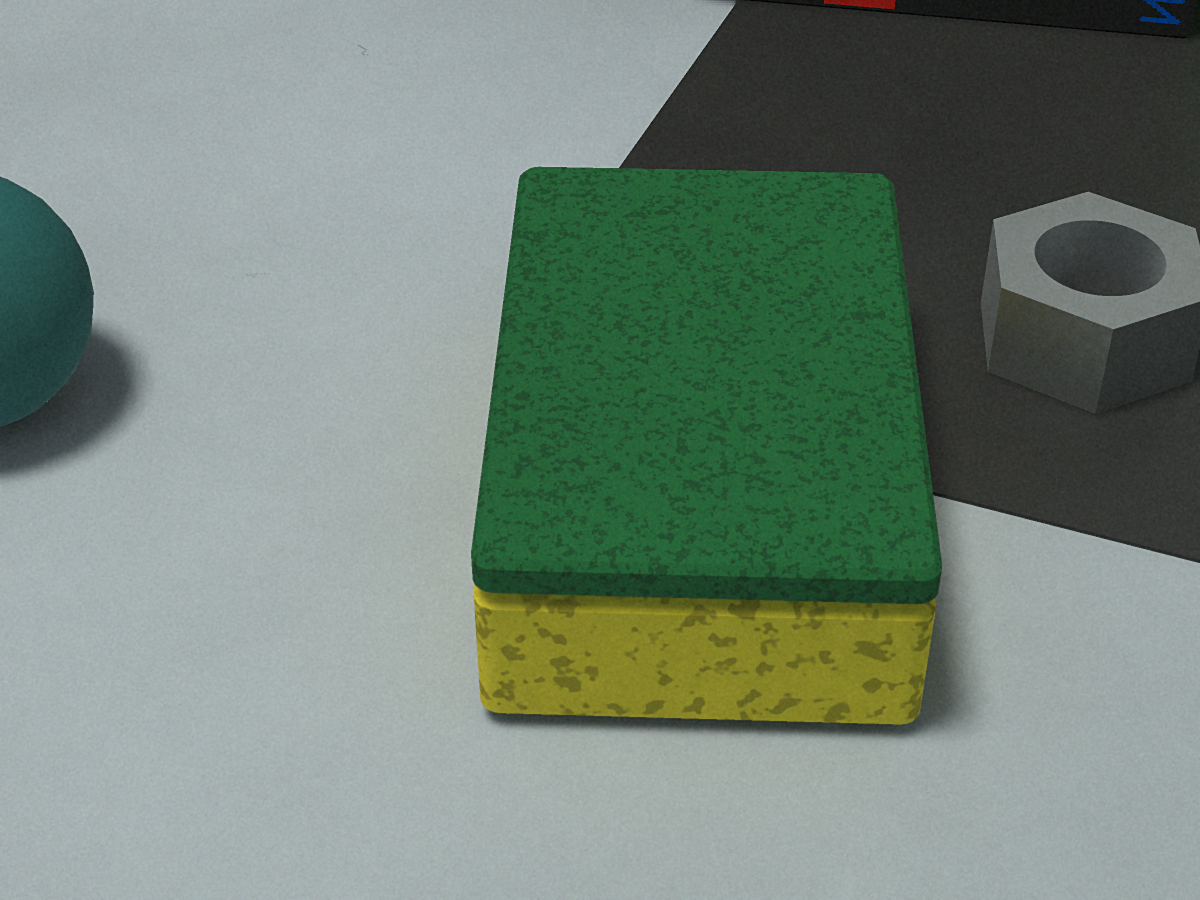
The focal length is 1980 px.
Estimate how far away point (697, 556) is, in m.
0.244
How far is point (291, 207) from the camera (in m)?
0.354
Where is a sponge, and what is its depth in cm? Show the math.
Position in the image: (705, 453)
Opposite edges: (486, 438), (927, 449)
Size in the image = sqrt((927 - 486)^2 + (449 - 438)^2) = 441 px
Actual size: about 5.8 cm
Depth = focal length * actual size / size in the image = 1980 * 5.8 / 441 = 26.0 cm
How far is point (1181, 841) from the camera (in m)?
0.248
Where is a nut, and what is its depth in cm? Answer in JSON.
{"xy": [1085, 329], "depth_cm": 30.1}
